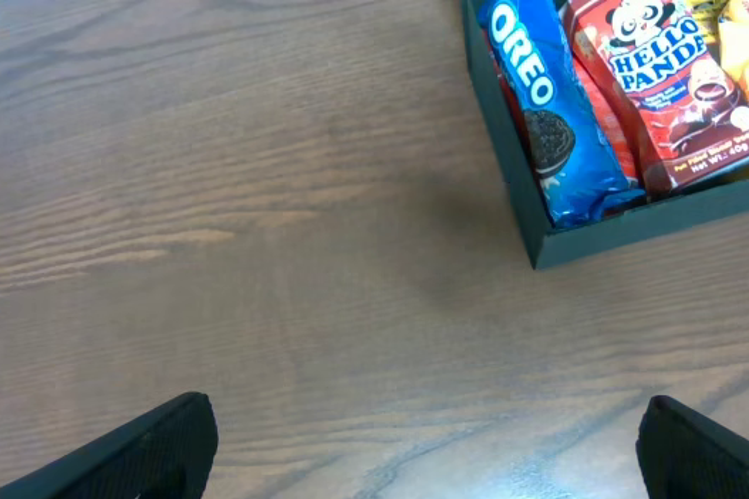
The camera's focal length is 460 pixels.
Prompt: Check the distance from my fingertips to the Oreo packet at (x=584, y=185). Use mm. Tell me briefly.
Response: I estimate 191 millimetres.

